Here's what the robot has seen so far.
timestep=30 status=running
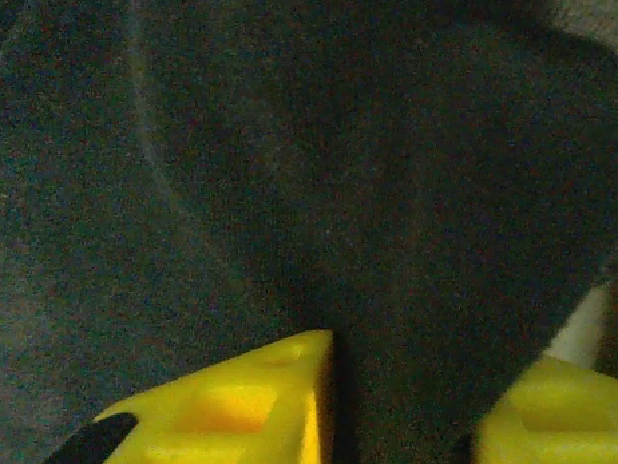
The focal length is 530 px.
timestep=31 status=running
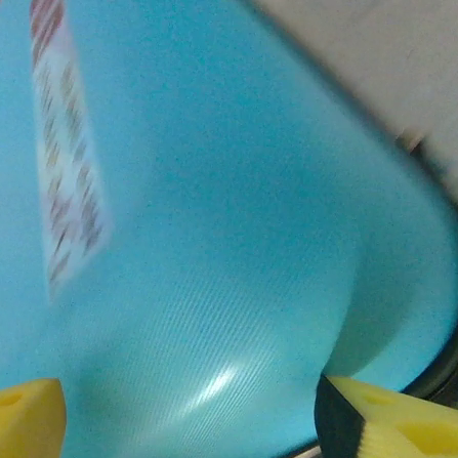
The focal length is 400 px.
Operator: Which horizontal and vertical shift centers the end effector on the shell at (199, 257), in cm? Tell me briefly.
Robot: Roughly 0.2 centimetres right and 2.8 centimetres up.
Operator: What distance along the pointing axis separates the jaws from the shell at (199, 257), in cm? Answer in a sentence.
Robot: The shell at (199, 257) is 1.8 centimetres ahead.
